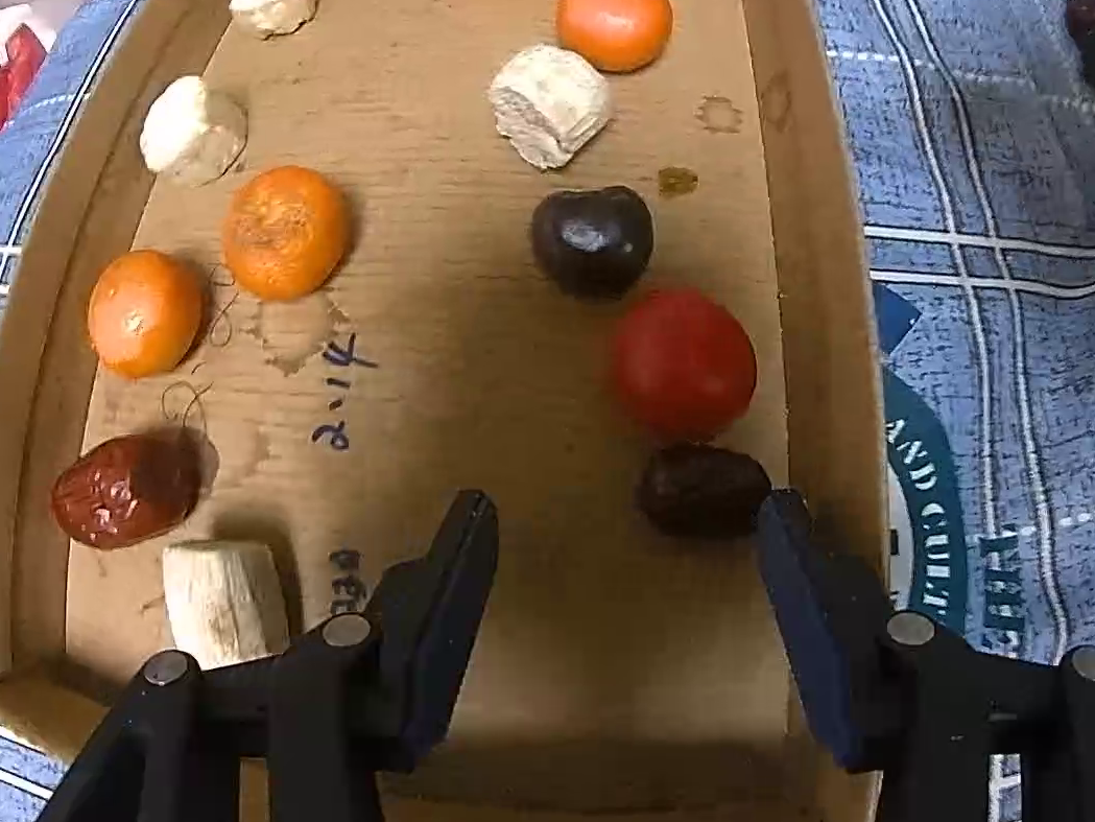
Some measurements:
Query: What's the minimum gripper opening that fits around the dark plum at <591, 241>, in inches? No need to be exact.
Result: ~1 in
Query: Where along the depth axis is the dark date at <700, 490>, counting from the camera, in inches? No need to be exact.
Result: ~5 in
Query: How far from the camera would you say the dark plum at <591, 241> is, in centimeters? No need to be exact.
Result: ~14 cm
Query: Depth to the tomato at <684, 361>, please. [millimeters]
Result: ~123 mm
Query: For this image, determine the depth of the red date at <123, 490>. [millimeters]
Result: ~106 mm
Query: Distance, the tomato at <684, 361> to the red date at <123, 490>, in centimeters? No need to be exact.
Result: ~13 cm
